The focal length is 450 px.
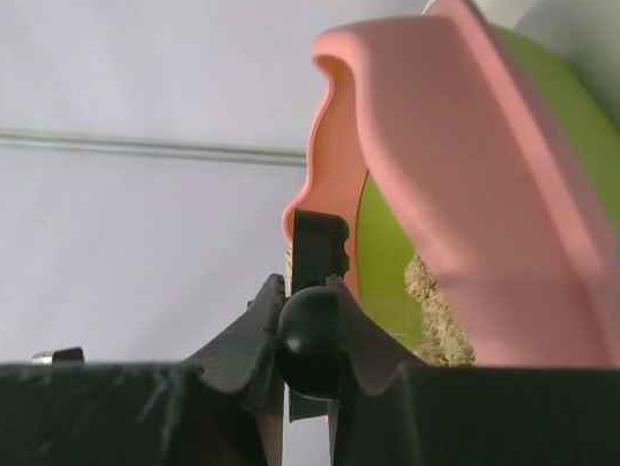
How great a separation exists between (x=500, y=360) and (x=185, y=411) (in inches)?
5.29

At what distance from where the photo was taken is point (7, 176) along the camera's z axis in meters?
0.86

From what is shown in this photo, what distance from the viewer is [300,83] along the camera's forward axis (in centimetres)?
71.9

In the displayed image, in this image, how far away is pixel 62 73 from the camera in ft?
2.30

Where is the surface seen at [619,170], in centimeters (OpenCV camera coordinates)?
(13.7, -2.8, 19.6)

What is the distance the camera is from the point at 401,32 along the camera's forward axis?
249mm

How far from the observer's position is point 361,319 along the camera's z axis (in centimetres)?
10.4

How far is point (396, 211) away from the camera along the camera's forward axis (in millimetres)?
185

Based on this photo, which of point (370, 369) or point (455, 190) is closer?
point (370, 369)

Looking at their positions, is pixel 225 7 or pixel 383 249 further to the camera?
pixel 225 7

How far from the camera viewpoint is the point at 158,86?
73.0 cm

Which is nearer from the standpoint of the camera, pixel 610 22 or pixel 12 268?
pixel 610 22

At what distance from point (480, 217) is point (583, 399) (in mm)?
143

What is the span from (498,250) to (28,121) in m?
0.93

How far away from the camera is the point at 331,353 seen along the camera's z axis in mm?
98

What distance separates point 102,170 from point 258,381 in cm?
93.6

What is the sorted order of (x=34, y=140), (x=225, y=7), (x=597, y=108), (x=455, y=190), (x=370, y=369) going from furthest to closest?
(x=34, y=140) > (x=225, y=7) > (x=597, y=108) > (x=455, y=190) > (x=370, y=369)

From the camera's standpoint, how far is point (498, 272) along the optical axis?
6.14 inches

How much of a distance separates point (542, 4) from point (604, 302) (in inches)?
9.99

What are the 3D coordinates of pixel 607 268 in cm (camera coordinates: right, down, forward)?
(9.7, 1.2, 14.4)

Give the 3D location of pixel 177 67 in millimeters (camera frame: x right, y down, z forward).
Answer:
(-203, -252, 684)

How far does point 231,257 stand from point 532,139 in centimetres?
76.0

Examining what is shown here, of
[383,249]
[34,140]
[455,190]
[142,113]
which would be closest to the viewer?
[455,190]
